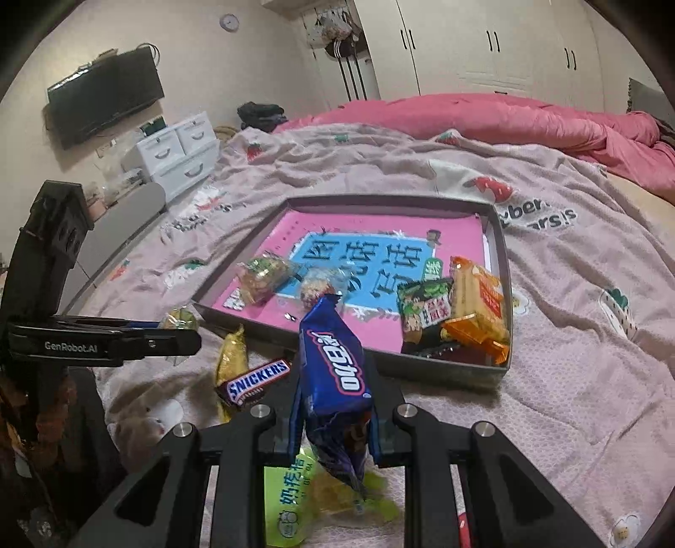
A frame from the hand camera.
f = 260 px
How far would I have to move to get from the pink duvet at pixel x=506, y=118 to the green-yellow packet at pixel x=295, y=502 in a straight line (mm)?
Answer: ~843 mm
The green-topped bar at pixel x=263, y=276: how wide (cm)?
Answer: ~6.1 cm
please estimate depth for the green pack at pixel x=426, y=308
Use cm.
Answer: ~18.5 cm
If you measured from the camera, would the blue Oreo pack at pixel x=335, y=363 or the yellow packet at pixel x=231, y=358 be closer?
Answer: the blue Oreo pack
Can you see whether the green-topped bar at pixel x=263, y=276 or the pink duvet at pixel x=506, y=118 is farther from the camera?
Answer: the pink duvet
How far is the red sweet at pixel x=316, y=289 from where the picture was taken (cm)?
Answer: ~21.7 cm
